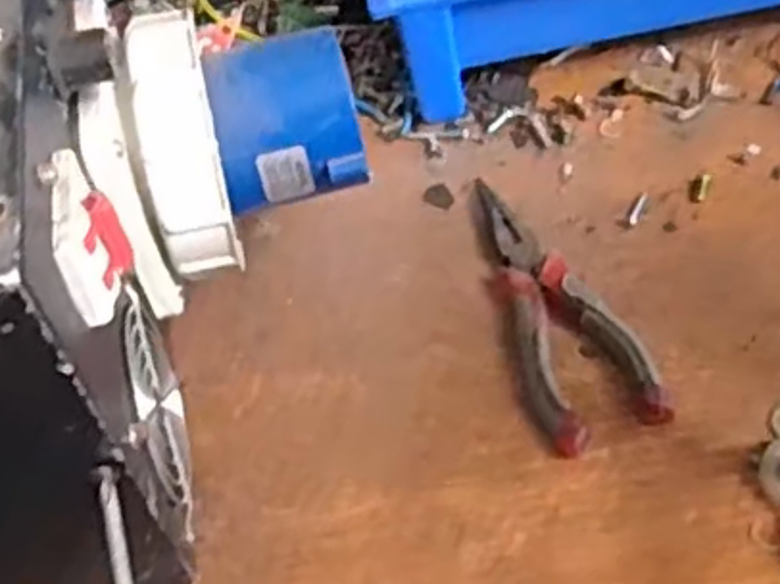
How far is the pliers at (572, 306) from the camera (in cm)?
48.3
